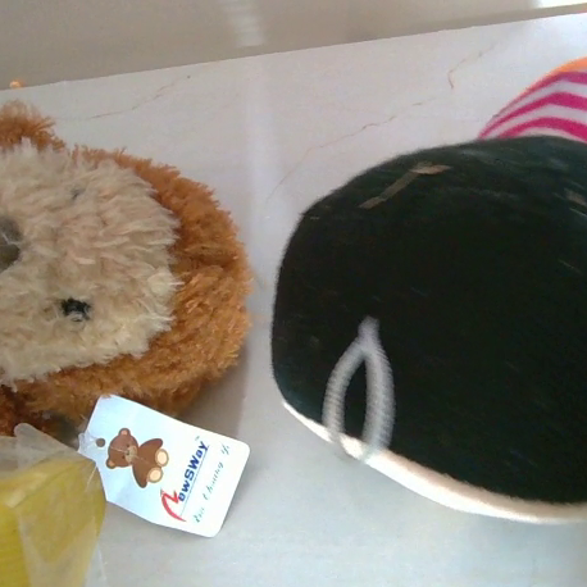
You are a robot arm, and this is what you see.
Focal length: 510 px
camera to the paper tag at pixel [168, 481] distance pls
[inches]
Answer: 6.6
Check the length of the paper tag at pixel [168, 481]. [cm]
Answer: 5.4
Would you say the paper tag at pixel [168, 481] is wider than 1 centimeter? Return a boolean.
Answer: True
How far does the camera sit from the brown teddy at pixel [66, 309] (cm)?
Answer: 15.5
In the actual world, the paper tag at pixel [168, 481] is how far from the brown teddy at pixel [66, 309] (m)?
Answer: 0.065
